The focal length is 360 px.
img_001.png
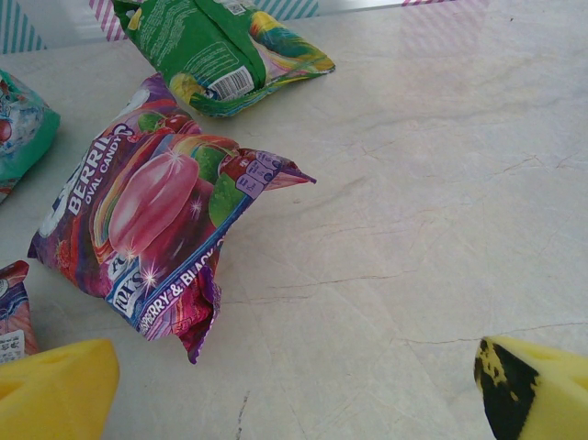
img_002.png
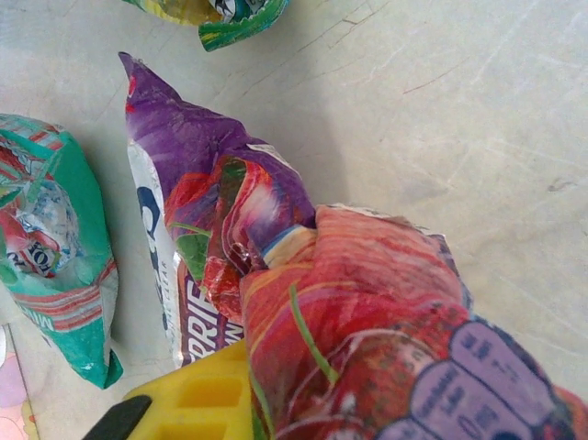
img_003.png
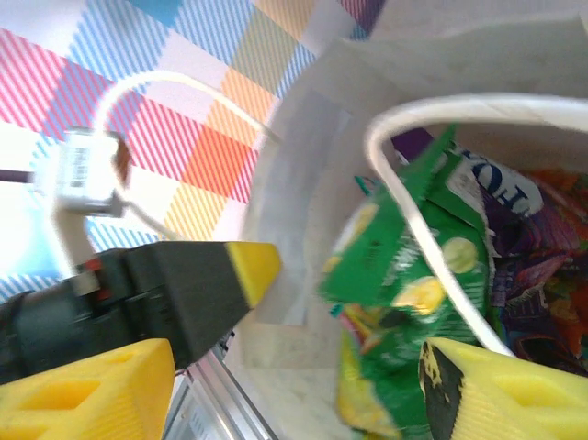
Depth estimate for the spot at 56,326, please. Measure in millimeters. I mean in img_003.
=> It's 160 millimetres away.
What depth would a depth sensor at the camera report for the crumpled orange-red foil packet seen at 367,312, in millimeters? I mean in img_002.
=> 57 millimetres.
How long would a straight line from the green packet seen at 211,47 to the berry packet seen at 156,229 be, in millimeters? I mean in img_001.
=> They're about 169 millimetres apart.
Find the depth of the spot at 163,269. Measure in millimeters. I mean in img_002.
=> Looks like 107 millimetres.
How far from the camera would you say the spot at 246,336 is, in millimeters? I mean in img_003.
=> Close to 192 millimetres.
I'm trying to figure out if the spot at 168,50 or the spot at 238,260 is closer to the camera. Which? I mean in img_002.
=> The spot at 238,260 is closest.
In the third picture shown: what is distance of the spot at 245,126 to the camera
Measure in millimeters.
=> Close to 547 millimetres.
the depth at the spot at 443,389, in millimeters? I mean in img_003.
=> Its depth is about 79 millimetres.
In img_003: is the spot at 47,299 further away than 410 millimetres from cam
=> No
